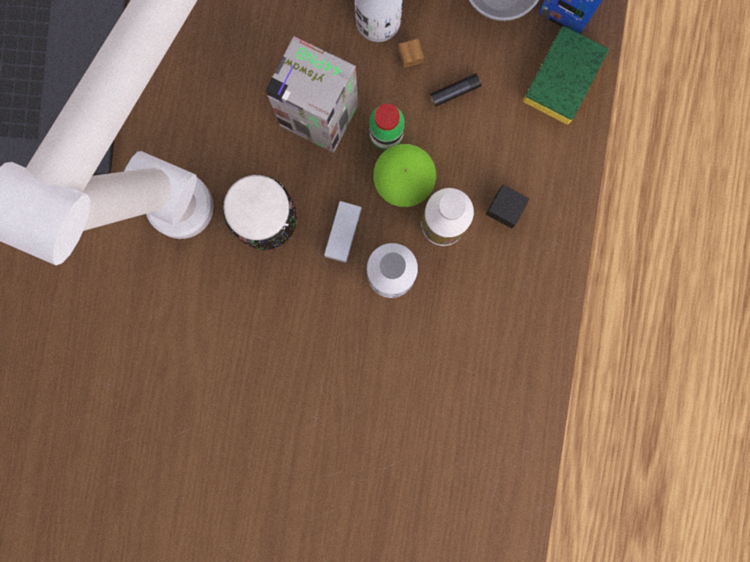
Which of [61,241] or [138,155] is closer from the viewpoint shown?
[61,241]

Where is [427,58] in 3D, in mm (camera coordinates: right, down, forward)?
(68, -287, 1462)

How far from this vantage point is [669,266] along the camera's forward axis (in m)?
2.393

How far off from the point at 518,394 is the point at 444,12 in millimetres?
501

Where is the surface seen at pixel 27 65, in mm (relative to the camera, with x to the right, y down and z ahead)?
(-445, -276, 1450)

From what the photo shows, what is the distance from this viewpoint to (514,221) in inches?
55.52

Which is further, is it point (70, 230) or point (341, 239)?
point (341, 239)

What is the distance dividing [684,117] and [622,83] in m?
0.151

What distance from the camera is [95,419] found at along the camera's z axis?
143.2cm

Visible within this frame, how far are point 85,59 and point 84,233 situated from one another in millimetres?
223

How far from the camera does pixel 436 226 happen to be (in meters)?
1.315

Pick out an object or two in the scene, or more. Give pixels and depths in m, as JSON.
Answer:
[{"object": "sponge", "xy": [565, 75], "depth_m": 1.427}, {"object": "block", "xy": [411, 53], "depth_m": 1.436}]

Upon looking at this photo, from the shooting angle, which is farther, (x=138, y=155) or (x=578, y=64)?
(x=578, y=64)

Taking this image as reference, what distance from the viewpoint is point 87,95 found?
0.942 meters

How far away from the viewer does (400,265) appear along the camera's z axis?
130.1 cm

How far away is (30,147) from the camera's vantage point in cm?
144.3

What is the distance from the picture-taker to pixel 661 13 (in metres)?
2.428

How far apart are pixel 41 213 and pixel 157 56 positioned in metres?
0.179
